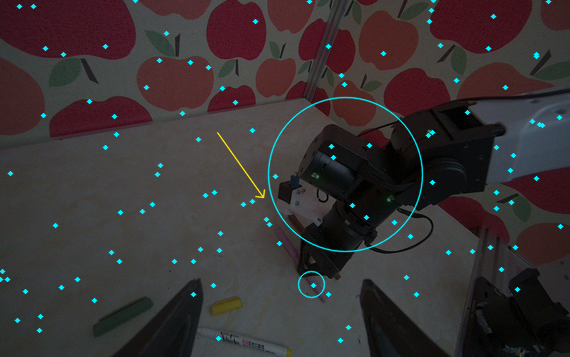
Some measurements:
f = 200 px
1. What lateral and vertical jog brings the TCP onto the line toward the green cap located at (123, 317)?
0.189 m left, 0.166 m down.
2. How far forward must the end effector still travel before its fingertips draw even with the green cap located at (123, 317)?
Roughly 0.085 m.
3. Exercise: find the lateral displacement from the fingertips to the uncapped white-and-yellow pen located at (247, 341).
0.042 m left.
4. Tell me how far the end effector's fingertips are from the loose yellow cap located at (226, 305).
Roughly 0.233 m.
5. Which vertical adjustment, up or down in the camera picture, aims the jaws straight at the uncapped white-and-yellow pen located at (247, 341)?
Down.
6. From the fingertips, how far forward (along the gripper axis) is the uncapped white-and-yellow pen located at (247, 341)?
Roughly 0.081 m.
